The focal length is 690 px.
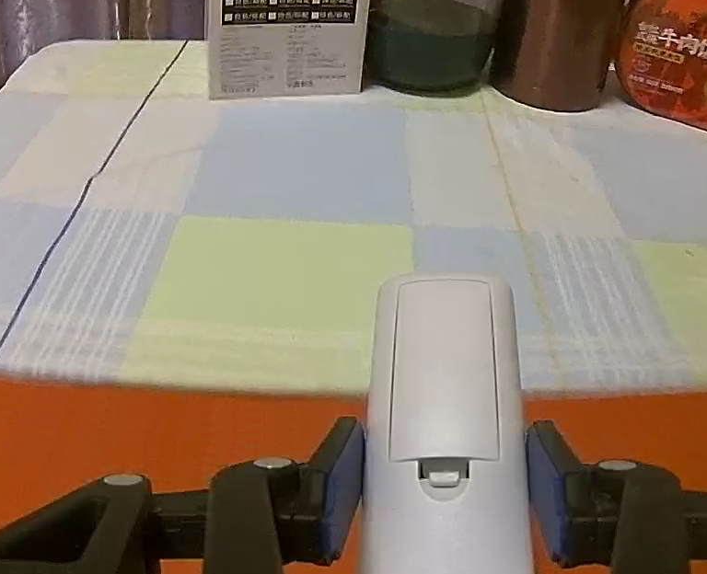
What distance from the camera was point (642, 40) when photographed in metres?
0.576

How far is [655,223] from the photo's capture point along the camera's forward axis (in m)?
0.450

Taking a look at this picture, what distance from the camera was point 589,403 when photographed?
0.324 meters

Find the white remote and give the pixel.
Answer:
(444, 418)

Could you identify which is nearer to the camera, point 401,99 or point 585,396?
point 585,396

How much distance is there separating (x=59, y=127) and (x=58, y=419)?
0.966ft

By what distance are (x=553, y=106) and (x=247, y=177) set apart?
28.8cm

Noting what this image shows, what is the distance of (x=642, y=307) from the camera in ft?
1.247

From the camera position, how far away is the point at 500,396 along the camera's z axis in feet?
0.488

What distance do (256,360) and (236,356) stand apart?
0.036ft

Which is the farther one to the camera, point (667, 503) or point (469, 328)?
point (469, 328)

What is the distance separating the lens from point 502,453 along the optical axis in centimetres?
13.8

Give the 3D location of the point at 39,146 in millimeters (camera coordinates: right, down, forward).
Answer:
(-242, -104, 481)

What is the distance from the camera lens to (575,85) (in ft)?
1.879

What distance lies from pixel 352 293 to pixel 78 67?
0.399 metres

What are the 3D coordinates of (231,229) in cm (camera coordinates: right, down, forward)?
(-7.5, -3.5, 41.6)

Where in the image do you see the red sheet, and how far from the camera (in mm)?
(5, 465), 275 mm

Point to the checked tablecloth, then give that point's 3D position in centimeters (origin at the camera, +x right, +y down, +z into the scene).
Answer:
[282, 198], at (-4.7, -5.7, 44.6)

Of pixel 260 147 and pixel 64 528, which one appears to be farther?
pixel 260 147

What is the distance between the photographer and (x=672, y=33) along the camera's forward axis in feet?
1.842
